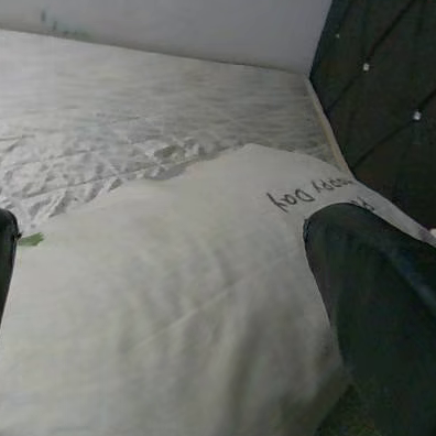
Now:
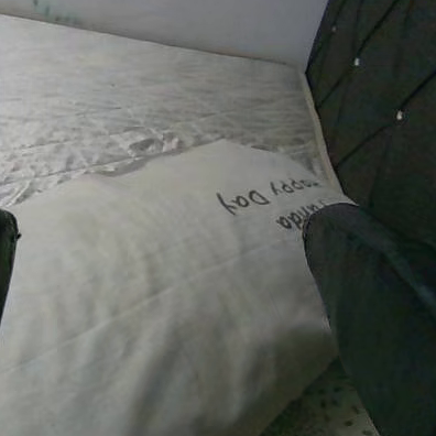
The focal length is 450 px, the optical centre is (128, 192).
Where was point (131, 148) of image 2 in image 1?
[156, 155]
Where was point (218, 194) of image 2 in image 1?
[267, 193]
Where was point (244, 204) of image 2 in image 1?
[293, 201]
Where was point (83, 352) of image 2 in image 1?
[176, 340]
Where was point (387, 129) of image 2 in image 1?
[404, 130]
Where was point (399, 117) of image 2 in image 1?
[416, 118]
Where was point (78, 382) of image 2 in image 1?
[177, 366]
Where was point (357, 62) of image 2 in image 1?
[366, 67]
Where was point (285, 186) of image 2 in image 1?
[325, 184]
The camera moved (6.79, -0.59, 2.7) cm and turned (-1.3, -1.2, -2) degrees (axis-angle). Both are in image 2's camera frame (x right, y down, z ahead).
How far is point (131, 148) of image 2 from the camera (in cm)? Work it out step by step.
Match in image 1: (156, 155)
Lens distortion: small
Corrected for the turn = (156, 155) rotated by (1.3, 1.2, 2) degrees = (167, 146)
Shift in x = 167 - 131 = 36 px
Pixels from centre = 167 - 128 = 39 px
Depth = (focal length · move right - pixels from centre · move ahead) / shift = (450 · 6.79 - 39 · 2.7) / 36 = (3055.5 - 105.3) / 36 = 2950.2 / 36 = 81.9 cm
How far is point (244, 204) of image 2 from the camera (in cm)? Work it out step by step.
Match in image 1: (293, 201)
Lens distortion: small
Corrected for the turn = (293, 201) rotated by (1.3, 1.2, 2) degrees = (303, 197)
Shift in x = 303 - 244 = 59 px
Pixels from centre = 303 - 128 = 175 px
Depth = (focal length · move right - pixels from centre · move ahead) / shift = (450 · 6.79 - 175 · 2.7) / 59 = (3055.5 - 472.5) / 59 = 2583 / 59 = 43.8 cm
